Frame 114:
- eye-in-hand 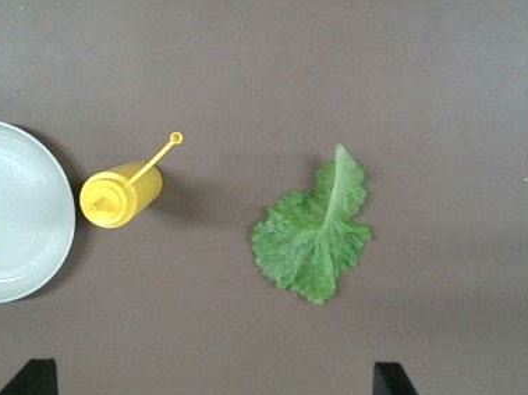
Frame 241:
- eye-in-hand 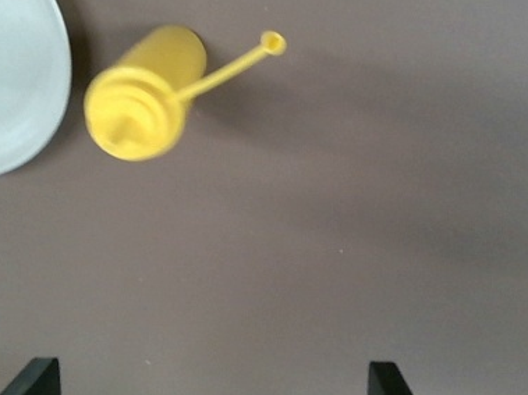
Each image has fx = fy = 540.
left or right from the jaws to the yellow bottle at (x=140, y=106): left
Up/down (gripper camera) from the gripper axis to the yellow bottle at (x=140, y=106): up
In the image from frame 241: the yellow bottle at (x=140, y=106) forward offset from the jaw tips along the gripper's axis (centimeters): 9.8
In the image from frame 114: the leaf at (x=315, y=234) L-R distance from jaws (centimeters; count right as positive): +7.8
